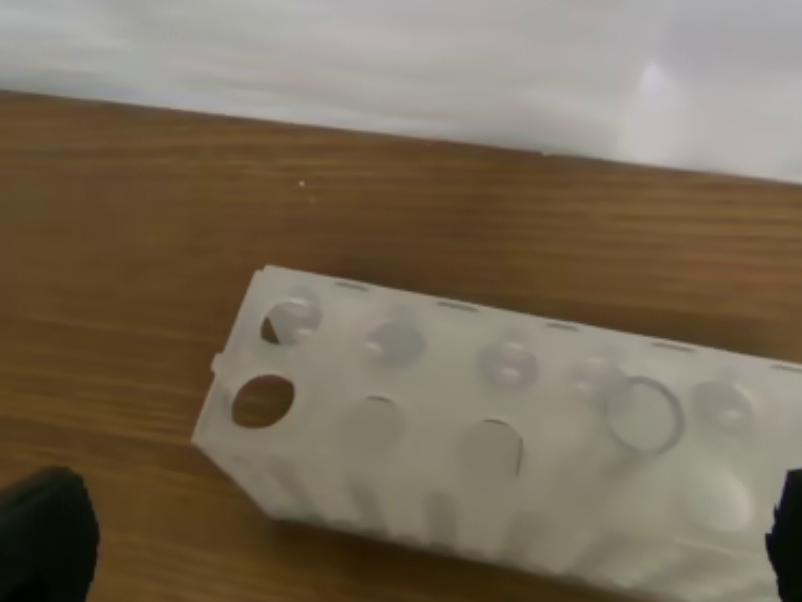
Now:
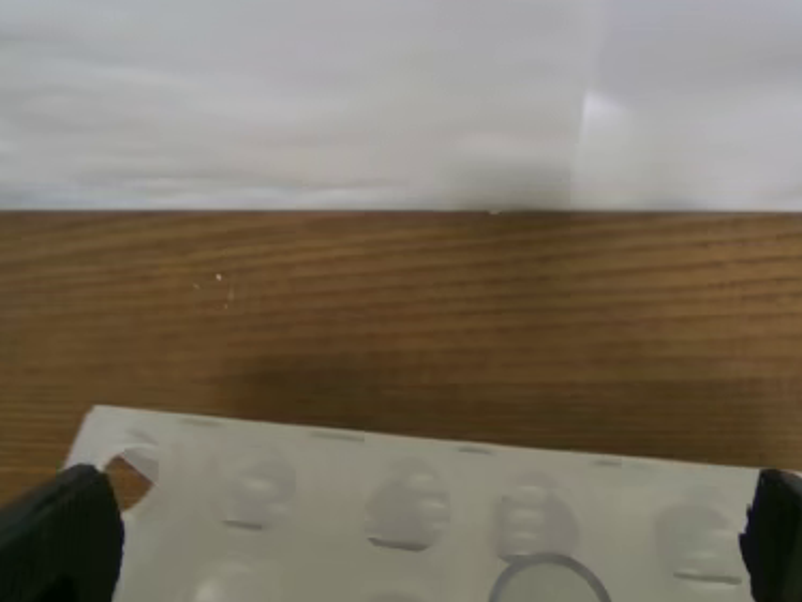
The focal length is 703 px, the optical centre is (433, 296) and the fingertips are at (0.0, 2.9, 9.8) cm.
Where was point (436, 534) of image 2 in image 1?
[524, 386]
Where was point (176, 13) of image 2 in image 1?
out of view
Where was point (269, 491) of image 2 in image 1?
[402, 342]
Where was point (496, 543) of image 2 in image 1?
[570, 396]
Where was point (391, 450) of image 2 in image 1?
[498, 321]
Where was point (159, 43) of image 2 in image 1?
out of view
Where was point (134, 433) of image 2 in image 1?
[297, 289]
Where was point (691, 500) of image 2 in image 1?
[720, 378]
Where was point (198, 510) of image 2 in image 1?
[348, 350]
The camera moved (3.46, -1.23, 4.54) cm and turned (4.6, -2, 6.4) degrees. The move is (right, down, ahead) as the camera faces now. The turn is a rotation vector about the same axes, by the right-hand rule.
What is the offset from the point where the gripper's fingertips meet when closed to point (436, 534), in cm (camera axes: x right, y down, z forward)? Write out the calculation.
Match in image 1: (524, 386)
Lens distortion: small
With the camera's turn undone = (524, 386) rotated by (-4.6, 2, -6.4) degrees = (563, 432)
Disparity in x = 563 - 436 = 127 px
Pixels from centre = 563 - 433 = 130 px
Depth = (focal length · move right - pixels from centre · move ahead) / disparity = (703 · 3.46 - 130 · 4.54) / 127 = (2432.38 - 590.2) / 127 = 1842.18 / 127 = 14.5 cm
Right of the camera = (x - centre x) · depth / focal length = (436 - 433) · 14.5 / 703 = 0.1 cm
Down from the camera = (y - centre y) · depth / focal length = (534 - 296) · 14.5 / 703 = 4.9 cm
From the fingertips = (right, down, depth) - fingertips = (0.1, 4.9, 14.5) - (0.0, 2.9, 9.8) = (0.1, 2.0, 4.7) cm
Would closing now pinch that exact spot? no
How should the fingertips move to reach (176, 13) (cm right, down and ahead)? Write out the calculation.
Match in image 1: out of view, so can't triangulate
Depth by eye ≈ 23.2 cm
Right of the camera = (x - centre x) · depth / focal length = (176 - 433) · 23.2 / 703 = -8.5 cm
Down from the camera = (y - centre y) · depth / focal length = (13 - 296) · 23.2 / 703 = -9.3 cm
From the fingertips = (right, down, depth) - fingertips = (-8.5, -9.3, 23.2) - (0.0, 2.9, 9.8) = (-8.5, -12.2, 13.4) cm
Would closing now pinch that exact spot? no
